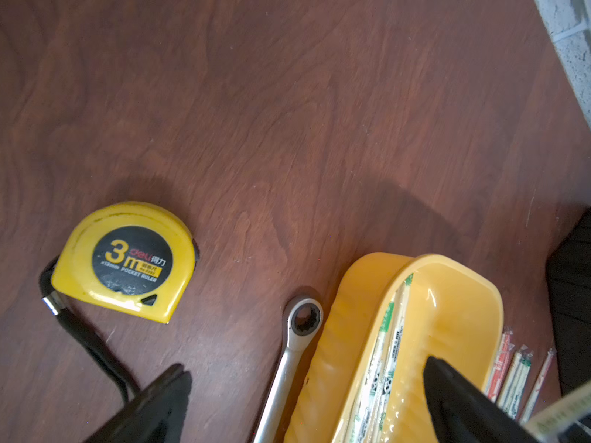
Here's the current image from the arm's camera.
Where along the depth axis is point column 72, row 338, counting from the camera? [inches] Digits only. 5.9
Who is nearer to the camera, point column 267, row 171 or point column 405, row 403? point column 267, row 171
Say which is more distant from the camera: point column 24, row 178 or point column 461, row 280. point column 461, row 280
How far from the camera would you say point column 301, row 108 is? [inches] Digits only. 7.3
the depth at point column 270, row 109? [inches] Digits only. 7.0
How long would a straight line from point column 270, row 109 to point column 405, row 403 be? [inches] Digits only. 11.5
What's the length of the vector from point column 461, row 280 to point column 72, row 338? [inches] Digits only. 10.7
